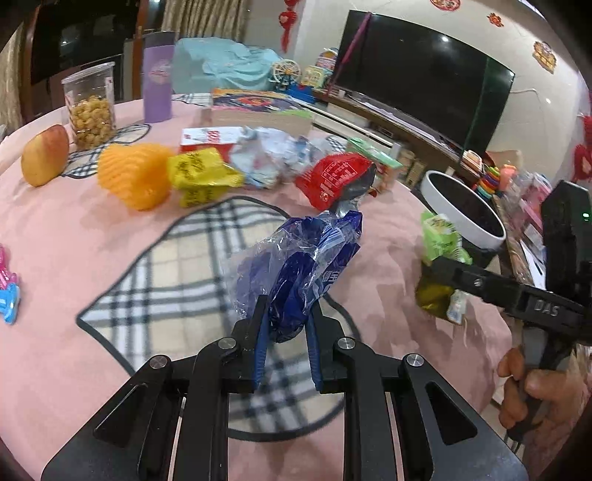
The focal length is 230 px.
> What margin of depth does the red bag @ (x=333, y=177) have over the checked mat @ (x=177, y=266) (centimeters)? Round it.
~4 cm
> Which one is deeper in the image, the point at (x=190, y=248) or the crumpled pale wrapper @ (x=269, y=155)?
the crumpled pale wrapper @ (x=269, y=155)
> Report the depth value at the point at (x=122, y=282). [centimeters] Round it.
~13 cm
> checking depth order, the yellow packet @ (x=200, y=173) or the blue wrapper @ (x=303, y=266) nearer the camera?
the blue wrapper
